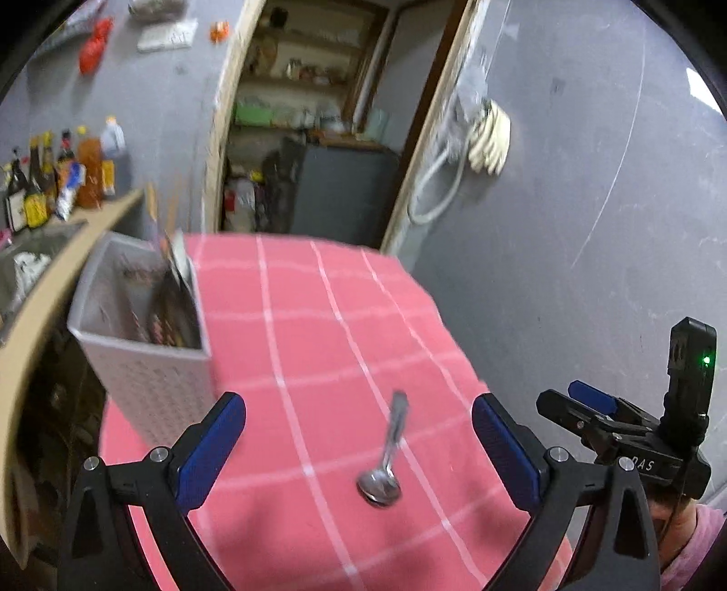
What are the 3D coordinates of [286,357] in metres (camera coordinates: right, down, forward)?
(-0.086, 0.047, 0.321)

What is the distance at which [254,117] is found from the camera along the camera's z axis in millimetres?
1380

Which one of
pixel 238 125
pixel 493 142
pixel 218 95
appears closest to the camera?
pixel 218 95

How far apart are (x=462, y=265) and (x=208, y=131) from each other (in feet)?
3.037

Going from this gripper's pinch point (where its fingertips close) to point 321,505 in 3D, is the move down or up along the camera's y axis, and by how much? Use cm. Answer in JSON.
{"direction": "down", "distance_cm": 13.1}

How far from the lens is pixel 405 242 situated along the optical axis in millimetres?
1092

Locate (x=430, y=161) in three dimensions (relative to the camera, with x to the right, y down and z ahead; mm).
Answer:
(255, -560, 875)

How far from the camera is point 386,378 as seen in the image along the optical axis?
13.40 inches

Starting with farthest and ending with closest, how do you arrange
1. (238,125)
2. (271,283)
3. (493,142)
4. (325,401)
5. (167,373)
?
(238,125) > (493,142) > (271,283) > (325,401) > (167,373)

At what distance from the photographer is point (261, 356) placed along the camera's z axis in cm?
31.0

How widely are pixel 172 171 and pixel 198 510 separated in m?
0.845

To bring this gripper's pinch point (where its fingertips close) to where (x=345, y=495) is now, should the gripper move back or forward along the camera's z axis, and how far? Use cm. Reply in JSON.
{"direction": "forward", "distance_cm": 8.8}

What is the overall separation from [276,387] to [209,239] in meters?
0.311

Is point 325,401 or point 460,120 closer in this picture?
point 325,401

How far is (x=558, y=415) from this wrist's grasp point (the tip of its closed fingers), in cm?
13.5

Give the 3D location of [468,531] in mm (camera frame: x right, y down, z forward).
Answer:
(110, 216, 206)

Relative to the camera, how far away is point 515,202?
69.1cm

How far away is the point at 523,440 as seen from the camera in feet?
0.236

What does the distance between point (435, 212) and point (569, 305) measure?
1.896 feet

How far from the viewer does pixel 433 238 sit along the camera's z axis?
1.048 m

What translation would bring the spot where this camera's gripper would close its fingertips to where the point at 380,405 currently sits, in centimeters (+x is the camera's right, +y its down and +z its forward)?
(2.5, 6.5, 17.8)

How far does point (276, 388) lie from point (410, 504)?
7.28 inches

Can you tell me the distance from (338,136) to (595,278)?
125.7cm

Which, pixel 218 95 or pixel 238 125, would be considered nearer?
pixel 218 95

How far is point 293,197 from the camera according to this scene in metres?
1.194

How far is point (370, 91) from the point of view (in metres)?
1.453
